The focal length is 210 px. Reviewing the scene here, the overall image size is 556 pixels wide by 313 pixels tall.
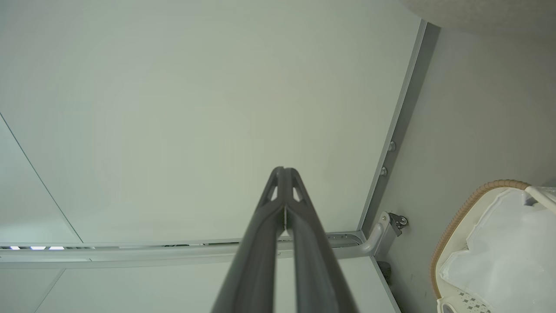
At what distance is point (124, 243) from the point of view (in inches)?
31.85

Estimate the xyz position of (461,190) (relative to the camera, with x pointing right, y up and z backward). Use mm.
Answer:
(458, -84, -515)

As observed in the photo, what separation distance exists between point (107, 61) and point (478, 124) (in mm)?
892

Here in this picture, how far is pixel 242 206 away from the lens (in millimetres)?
799

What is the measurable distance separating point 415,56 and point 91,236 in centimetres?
124.5

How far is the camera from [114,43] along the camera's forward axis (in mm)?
488

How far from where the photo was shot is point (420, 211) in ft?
2.156

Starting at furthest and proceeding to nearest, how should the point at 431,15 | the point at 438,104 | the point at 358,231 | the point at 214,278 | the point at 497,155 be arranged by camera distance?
the point at 358,231
the point at 214,278
the point at 438,104
the point at 497,155
the point at 431,15

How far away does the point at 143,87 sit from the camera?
547 mm

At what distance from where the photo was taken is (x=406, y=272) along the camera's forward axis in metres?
0.724

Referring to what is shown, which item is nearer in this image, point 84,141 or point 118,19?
point 118,19

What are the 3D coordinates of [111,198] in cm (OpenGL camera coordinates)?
(-55.4, -14.1, -69.9)

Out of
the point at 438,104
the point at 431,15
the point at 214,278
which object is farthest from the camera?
the point at 214,278

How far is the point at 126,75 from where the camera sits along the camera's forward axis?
52.7 cm

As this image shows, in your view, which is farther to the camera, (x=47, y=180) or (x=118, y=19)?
(x=47, y=180)

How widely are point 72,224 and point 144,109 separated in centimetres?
55.7

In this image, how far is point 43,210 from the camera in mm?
685

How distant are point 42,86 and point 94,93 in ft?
0.413

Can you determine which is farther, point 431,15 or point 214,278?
point 214,278

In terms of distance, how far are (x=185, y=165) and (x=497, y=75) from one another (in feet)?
2.699

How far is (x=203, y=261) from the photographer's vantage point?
0.757 meters

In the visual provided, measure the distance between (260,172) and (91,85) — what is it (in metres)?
0.524

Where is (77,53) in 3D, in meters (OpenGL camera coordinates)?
(-0.477, 0.248, -0.485)
